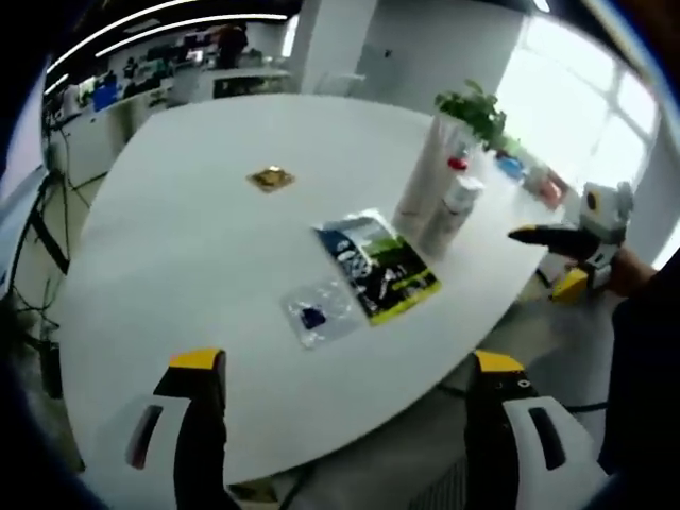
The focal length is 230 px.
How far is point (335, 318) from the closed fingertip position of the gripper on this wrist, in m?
0.11

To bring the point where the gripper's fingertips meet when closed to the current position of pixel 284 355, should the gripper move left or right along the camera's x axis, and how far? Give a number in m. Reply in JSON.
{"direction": "left", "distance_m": 0.055}

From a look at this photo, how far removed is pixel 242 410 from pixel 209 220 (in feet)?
0.81

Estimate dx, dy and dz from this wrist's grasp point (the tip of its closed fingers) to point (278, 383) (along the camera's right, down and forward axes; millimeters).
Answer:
(-57, 66, 49)

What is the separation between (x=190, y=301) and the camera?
19.8 centimetres

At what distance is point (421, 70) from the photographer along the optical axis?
2.08m

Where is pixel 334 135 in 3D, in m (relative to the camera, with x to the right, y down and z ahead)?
(-0.031, -0.325, 0.562)

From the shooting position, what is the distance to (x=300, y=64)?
6.587ft

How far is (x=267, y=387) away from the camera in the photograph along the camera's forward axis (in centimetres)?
16.8

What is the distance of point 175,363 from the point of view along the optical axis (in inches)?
2.86

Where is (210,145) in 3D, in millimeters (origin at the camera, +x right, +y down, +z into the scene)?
(-315, -255, 416)

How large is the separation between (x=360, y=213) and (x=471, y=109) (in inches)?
33.34

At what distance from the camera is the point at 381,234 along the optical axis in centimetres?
32.3

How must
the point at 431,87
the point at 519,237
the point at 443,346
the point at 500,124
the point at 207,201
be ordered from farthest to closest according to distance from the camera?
1. the point at 431,87
2. the point at 500,124
3. the point at 207,201
4. the point at 519,237
5. the point at 443,346

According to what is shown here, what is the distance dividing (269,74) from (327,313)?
257.5cm

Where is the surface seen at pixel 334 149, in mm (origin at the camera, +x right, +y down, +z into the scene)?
(-27, -247, 495)

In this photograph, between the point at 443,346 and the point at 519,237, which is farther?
the point at 519,237

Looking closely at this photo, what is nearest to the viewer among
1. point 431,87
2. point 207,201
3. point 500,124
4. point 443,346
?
point 443,346

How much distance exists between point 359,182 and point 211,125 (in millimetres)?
484

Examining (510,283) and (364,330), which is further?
(510,283)

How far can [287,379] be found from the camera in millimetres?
177

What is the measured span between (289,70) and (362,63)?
1.29m

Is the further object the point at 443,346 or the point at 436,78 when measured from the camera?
the point at 436,78

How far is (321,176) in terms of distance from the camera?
0.40 m

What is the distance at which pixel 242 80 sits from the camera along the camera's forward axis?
86.94 inches

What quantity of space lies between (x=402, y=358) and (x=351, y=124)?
2.302ft

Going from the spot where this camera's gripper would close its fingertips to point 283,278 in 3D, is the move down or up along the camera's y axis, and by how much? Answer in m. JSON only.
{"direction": "up", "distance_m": 0.022}
